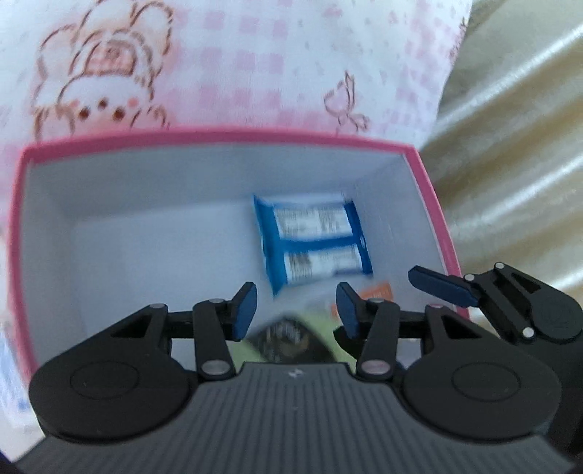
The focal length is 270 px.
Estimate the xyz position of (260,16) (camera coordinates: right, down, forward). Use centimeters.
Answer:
(-2.5, -15.2, 15.4)

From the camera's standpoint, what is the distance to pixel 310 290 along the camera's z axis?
0.25 meters

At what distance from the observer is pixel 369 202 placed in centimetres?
27.6

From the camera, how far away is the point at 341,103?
9.28 inches

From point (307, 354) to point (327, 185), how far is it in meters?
0.16

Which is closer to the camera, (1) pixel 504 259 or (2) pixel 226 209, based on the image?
(2) pixel 226 209

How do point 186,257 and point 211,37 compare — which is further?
point 186,257

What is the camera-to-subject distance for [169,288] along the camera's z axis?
190mm

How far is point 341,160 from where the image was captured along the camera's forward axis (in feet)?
0.69

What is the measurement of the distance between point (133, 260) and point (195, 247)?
0.05 m

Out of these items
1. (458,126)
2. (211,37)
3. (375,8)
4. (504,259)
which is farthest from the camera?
(458,126)

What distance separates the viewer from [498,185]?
42.9 centimetres

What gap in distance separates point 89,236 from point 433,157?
66.1cm

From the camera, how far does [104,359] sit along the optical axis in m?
0.05

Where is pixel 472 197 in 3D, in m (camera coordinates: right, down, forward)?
(0.373, -0.058, 0.480)

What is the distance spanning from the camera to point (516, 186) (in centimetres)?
39.5

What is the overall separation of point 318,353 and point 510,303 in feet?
0.42
